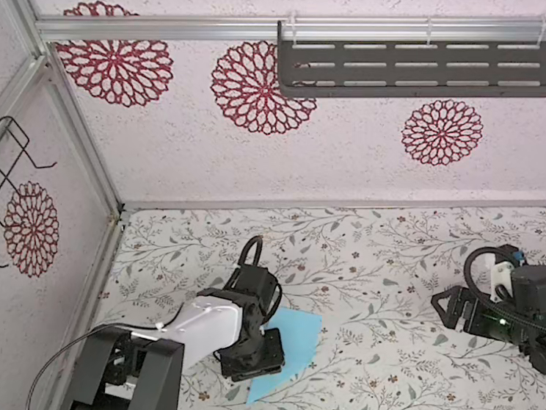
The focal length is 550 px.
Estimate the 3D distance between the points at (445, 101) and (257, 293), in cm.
56.6
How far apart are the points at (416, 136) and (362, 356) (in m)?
0.48
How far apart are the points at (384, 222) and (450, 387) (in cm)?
41.3
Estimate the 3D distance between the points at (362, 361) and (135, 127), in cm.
65.9
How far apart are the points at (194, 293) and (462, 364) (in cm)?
53.9
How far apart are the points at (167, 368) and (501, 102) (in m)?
0.86
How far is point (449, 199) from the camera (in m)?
1.28
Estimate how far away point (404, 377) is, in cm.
97.5
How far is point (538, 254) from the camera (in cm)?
115.5
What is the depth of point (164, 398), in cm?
50.9
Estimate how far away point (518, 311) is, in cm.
75.3
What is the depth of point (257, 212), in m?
1.23
